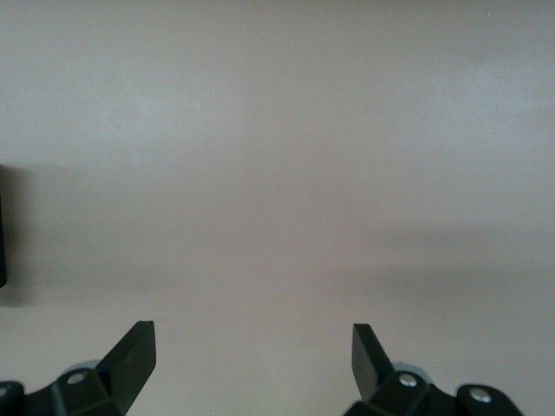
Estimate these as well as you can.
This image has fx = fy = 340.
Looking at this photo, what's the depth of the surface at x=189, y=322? 23.7 in.
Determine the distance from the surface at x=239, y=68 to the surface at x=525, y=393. 29.5 in.
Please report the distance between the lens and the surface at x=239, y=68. 20.9 in.
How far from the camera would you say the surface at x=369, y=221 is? 22.1 in.
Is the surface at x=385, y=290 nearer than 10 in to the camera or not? No.
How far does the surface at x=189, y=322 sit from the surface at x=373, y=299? 12.9 in.
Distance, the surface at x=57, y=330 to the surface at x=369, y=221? 23.5 in.
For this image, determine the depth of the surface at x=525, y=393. 23.4 in.
